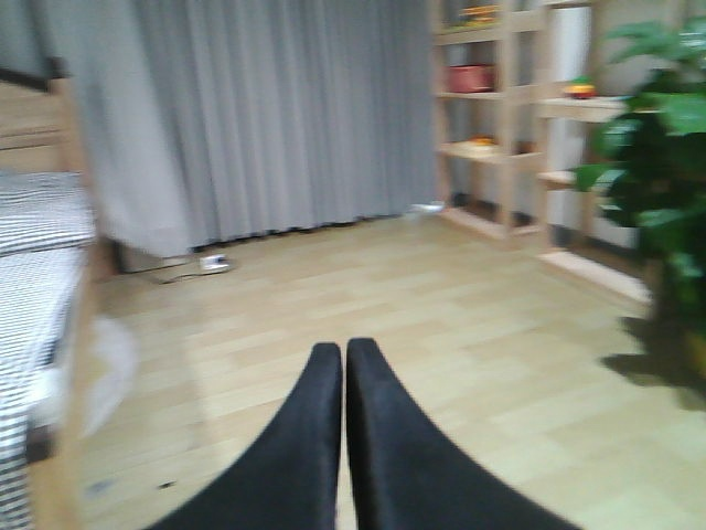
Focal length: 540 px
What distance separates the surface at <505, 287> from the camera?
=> Close to 2.5 m.
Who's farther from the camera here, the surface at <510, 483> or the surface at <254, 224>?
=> I'd go with the surface at <254, 224>.
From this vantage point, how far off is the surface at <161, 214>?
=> Roughly 3.0 m.
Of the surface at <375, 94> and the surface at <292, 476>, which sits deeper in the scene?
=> I'd go with the surface at <375, 94>.
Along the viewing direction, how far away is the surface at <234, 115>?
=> The depth is 3.1 m.
